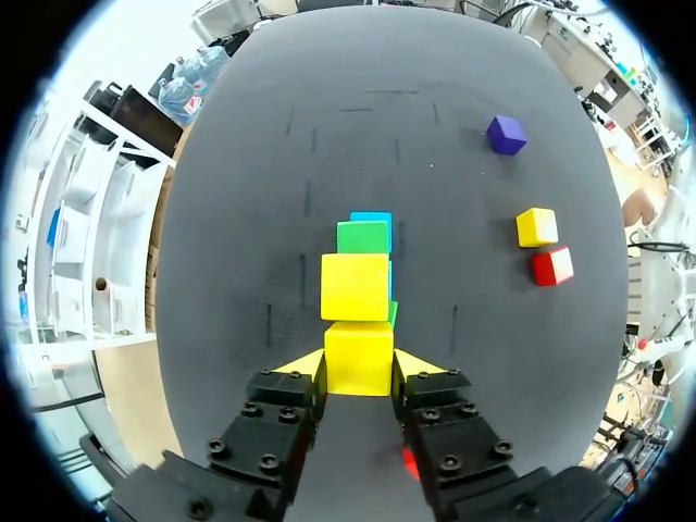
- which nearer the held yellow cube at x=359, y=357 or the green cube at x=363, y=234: the held yellow cube
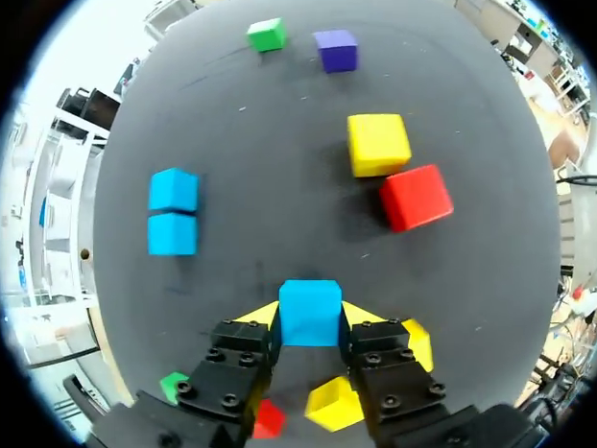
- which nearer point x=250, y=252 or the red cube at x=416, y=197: the red cube at x=416, y=197
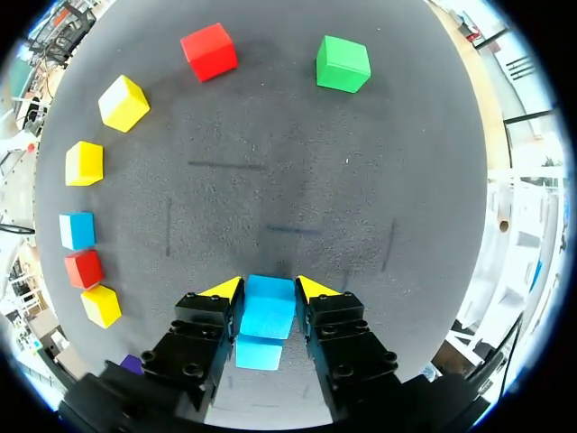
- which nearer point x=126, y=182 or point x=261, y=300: point x=261, y=300
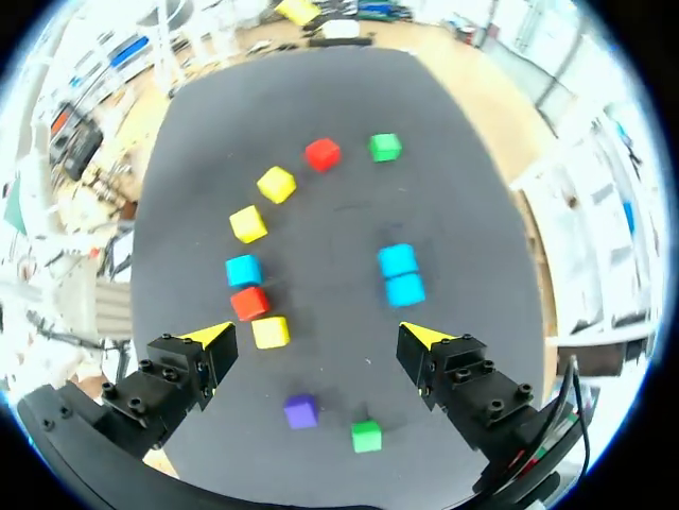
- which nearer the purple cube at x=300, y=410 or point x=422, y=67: the purple cube at x=300, y=410
